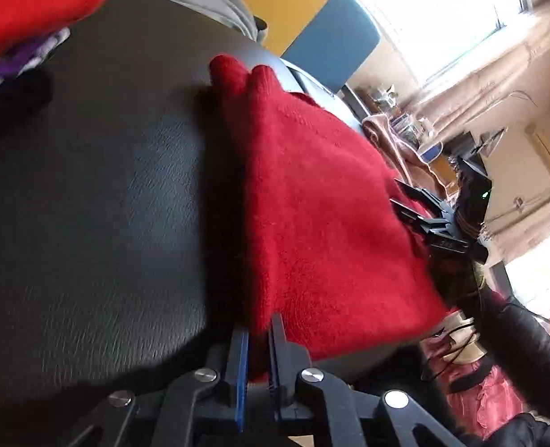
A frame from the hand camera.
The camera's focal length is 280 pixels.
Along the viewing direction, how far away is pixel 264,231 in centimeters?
about 14.1 centimetres

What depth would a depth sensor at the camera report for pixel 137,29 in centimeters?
about 21.6 centimetres

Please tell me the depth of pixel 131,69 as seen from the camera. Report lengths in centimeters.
about 17.4 centimetres

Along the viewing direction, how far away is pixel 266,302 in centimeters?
about 12.1 centimetres

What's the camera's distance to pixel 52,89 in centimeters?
about 11.3 centimetres

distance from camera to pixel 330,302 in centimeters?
about 15.7 centimetres

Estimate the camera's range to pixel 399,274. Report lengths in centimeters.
about 24.1 centimetres

